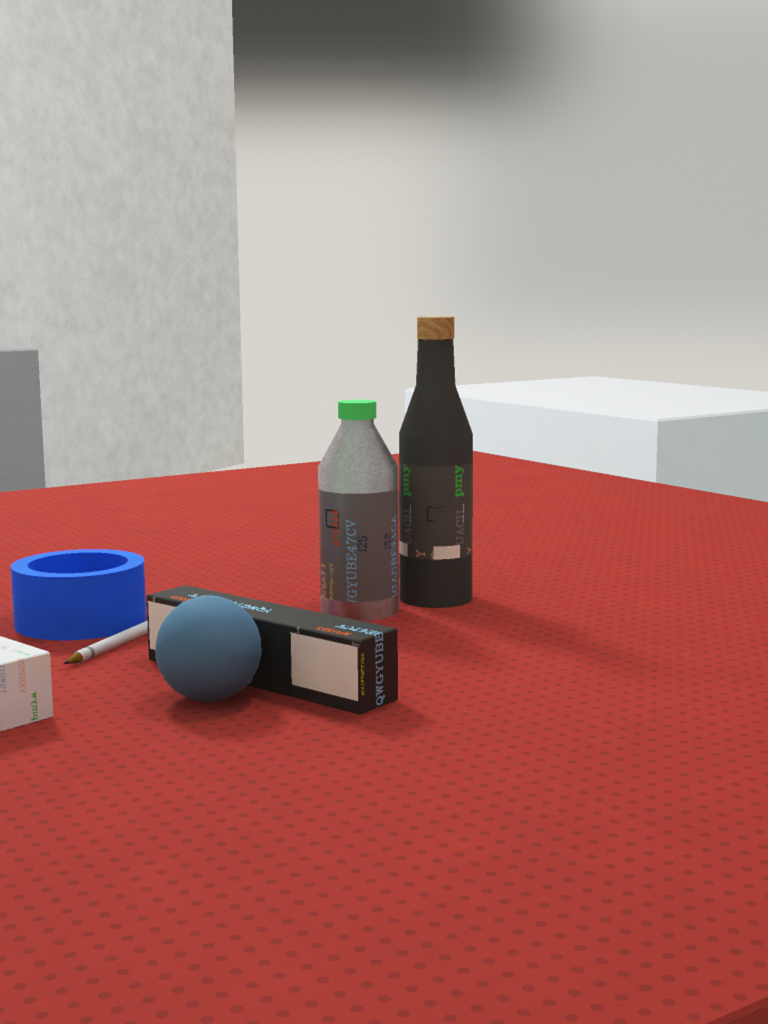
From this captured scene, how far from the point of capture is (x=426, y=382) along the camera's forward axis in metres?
1.071

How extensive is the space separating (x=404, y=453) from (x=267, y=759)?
0.383 meters

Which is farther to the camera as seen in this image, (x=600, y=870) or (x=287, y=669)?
(x=287, y=669)

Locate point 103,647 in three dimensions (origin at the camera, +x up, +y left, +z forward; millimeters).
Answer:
(-96, 200, 961)

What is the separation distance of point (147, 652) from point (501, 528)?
54.3 centimetres

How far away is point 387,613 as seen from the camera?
1.058 metres

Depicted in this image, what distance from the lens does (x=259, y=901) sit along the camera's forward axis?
0.584m

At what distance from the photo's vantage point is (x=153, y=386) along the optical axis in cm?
566.1

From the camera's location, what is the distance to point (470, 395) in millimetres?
2637

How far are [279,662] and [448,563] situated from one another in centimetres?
25.3

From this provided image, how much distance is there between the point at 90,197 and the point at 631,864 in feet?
16.280

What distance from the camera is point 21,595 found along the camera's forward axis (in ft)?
3.312

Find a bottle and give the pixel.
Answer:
(358, 519)

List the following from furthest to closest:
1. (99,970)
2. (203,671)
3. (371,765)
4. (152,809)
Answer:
(203,671), (371,765), (152,809), (99,970)

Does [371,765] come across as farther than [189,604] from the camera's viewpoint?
No

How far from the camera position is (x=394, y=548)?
1.057m

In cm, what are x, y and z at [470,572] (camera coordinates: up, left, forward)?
(-4.9, -7.1, 110.1)

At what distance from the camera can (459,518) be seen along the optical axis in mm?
1080
